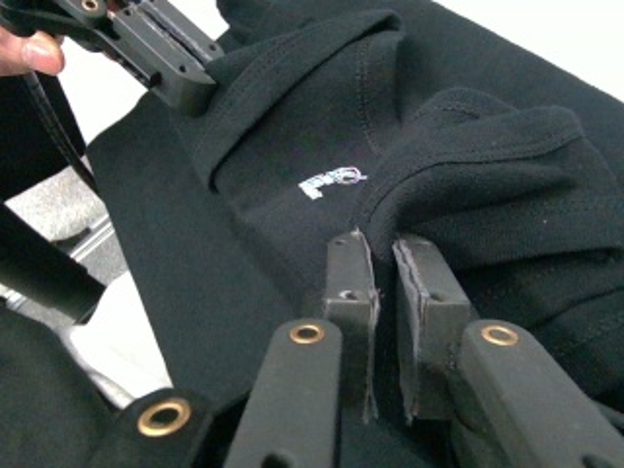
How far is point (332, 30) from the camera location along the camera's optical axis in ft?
0.563

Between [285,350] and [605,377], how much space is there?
0.070m

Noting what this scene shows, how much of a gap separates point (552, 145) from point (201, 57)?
5.06 inches

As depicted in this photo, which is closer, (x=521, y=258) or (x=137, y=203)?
(x=521, y=258)

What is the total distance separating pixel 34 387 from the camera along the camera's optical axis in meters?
0.270

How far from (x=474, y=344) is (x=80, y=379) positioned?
0.958 ft

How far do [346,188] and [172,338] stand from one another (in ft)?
0.349

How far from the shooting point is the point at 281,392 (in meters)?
0.055

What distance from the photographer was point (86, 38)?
0.159m

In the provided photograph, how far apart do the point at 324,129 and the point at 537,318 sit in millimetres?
104

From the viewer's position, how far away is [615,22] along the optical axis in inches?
6.66

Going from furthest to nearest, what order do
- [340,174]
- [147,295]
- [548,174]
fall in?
[147,295] > [340,174] > [548,174]

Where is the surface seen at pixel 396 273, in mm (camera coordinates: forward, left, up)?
(95, -19, -9)

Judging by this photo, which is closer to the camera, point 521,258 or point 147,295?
point 521,258

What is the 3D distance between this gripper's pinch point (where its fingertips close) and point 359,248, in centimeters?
1.5

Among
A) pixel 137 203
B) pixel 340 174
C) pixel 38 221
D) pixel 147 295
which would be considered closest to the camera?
pixel 340 174

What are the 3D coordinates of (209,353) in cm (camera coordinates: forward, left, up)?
(18.2, 4.3, -5.1)

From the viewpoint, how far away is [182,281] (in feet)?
0.676

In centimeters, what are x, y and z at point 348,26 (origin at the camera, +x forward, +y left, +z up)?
(17.4, -1.5, 8.6)

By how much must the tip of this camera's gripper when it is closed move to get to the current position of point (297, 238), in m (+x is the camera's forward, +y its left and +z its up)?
(0.040, 0.020, 0.007)

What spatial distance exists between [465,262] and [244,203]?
9.9 cm

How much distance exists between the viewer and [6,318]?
30.8cm

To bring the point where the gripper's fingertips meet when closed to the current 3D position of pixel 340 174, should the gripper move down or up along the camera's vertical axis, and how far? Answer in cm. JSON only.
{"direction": "up", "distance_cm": 3.1}

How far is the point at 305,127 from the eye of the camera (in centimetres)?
16.7

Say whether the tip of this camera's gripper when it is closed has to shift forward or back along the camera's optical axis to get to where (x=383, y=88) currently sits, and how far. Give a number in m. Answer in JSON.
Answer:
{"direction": "forward", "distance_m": 0.054}

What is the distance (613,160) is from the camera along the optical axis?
144 millimetres

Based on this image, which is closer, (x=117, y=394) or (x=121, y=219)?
(x=121, y=219)
